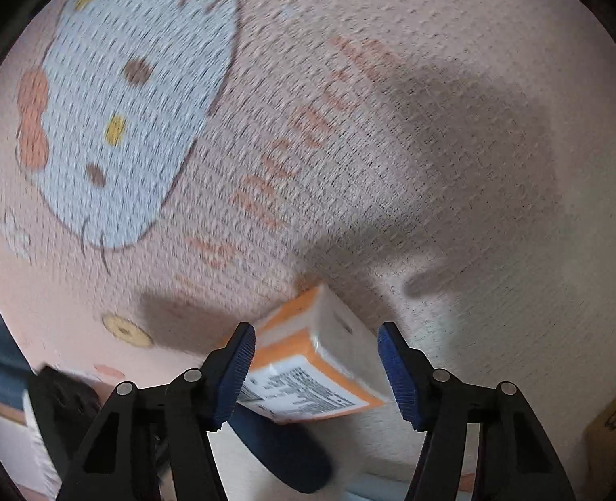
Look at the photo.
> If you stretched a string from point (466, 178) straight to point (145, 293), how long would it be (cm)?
22.1
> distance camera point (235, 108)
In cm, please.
9.1
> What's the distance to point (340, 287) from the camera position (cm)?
15.1
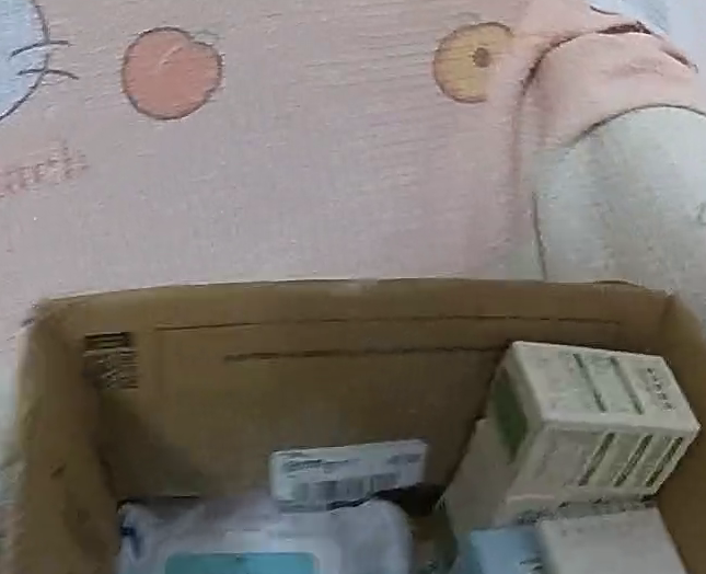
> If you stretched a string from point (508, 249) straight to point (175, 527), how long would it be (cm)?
30.4
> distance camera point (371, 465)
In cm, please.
33.2
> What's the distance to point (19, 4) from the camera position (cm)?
38.2
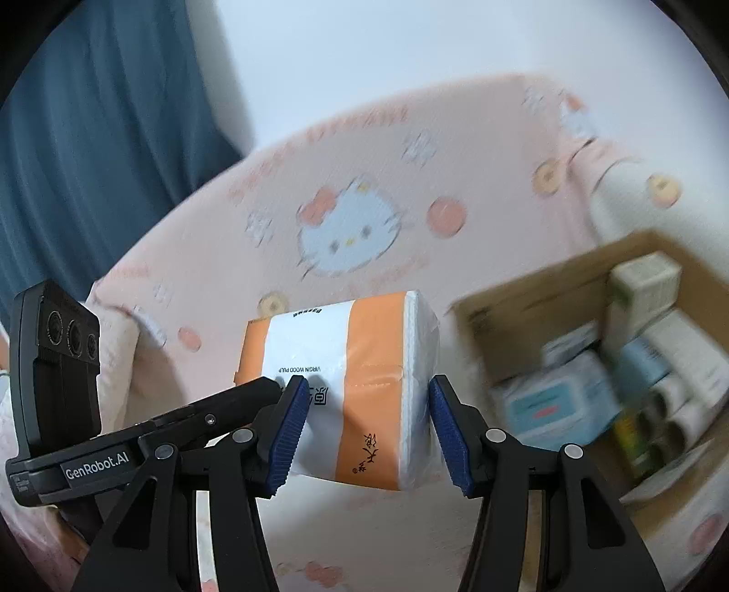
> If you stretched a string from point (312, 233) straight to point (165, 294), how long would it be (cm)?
40.8
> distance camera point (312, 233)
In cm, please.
48.1
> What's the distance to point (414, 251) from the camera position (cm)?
48.2
